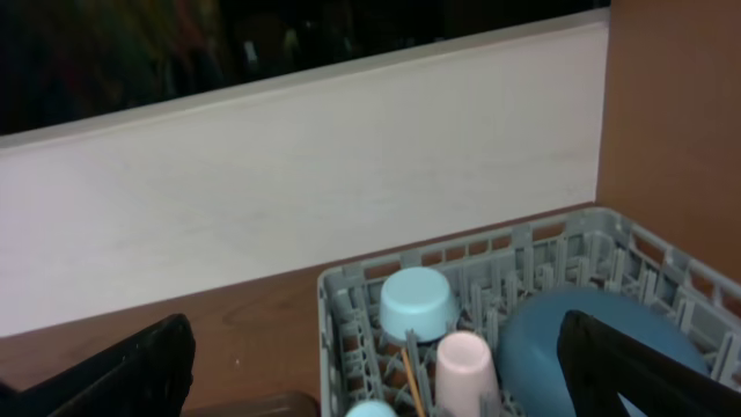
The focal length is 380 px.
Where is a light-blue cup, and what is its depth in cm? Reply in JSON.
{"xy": [418, 300], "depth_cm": 50.4}
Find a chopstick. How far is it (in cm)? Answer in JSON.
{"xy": [405, 357], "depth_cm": 50.4}
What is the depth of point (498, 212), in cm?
77.4
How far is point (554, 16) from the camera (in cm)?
69.5
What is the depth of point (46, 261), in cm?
71.0
